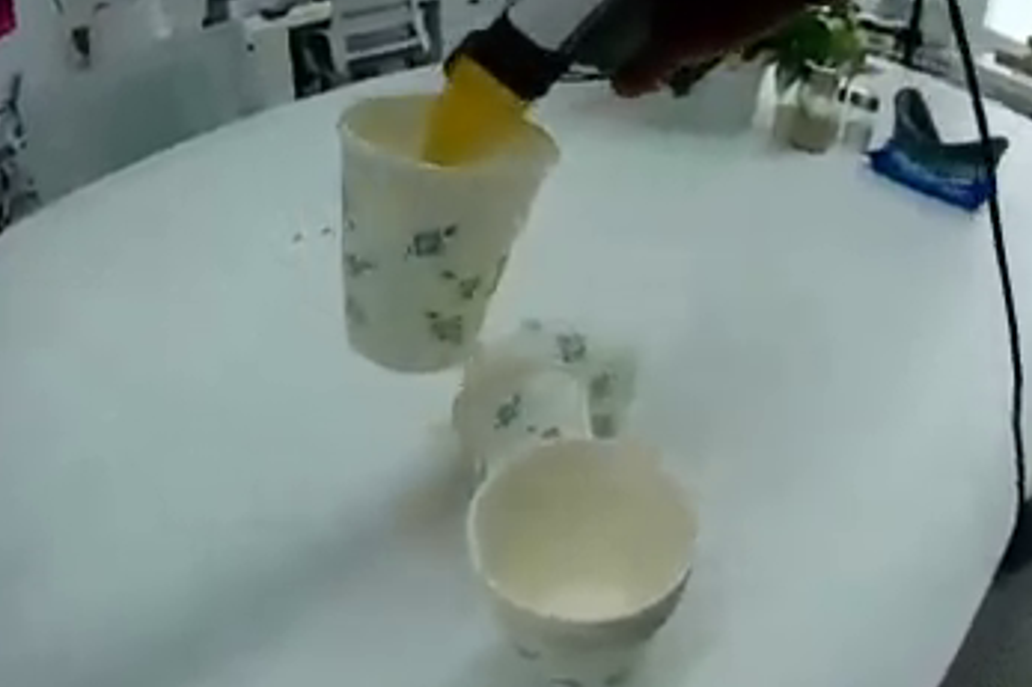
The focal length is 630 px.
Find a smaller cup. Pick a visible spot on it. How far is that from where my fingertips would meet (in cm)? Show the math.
Where the fingertips would meet: at (598, 675), depth ≈ 12.4 cm
Smaller cup: at (581, 524), depth ≈ 20.9 cm
Ahead = object depth - fingertip depth = 20.9 - 12.4 = 8.5 cm
Right of the fingertips ≈ -0.7 cm
Down from the fingertips ≈ -2.0 cm
Straight-line distance = √(ahead² + right² + down²) = √(8.5² + (-0.7)² + (-2.0)²) = 8.8 cm
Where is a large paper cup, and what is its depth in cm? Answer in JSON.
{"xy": [429, 233], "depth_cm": 17.7}
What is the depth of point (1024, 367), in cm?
45.2
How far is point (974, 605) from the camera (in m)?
0.290
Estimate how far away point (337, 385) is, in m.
0.385
